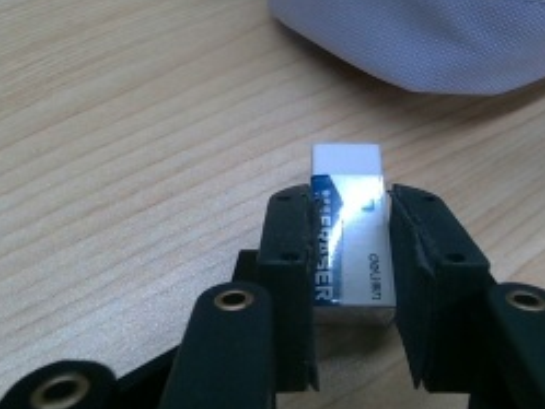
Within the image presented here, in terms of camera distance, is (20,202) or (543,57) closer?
(543,57)

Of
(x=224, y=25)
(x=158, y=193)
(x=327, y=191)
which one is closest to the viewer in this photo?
(x=327, y=191)

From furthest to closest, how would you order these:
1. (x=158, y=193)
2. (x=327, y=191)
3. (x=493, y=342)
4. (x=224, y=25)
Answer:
1. (x=224, y=25)
2. (x=158, y=193)
3. (x=327, y=191)
4. (x=493, y=342)

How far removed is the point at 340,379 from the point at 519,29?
0.282 ft

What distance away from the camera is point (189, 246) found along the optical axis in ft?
0.403

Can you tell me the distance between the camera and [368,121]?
14.0 cm

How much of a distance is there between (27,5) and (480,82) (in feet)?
0.529

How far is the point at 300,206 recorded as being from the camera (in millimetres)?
90

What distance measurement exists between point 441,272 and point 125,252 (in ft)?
0.267

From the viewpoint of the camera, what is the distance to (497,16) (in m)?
0.098

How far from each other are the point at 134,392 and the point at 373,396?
0.055 metres

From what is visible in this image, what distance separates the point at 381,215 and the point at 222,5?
11.6cm

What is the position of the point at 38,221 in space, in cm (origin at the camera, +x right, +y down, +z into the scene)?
(-6.1, 0.5, 12.9)

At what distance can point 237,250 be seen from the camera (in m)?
0.121

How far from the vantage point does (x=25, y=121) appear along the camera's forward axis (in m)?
0.148

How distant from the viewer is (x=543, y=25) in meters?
0.099

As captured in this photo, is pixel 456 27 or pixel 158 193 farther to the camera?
pixel 158 193

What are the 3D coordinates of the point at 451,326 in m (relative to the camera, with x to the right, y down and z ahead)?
(0.028, 0.019, 0.072)

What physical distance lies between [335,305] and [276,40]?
107 mm

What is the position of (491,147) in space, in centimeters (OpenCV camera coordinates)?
(6.3, -1.6, 13.2)

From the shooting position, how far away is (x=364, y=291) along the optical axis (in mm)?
86

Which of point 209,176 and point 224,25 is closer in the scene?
point 209,176

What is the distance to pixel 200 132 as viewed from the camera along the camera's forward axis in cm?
14.2
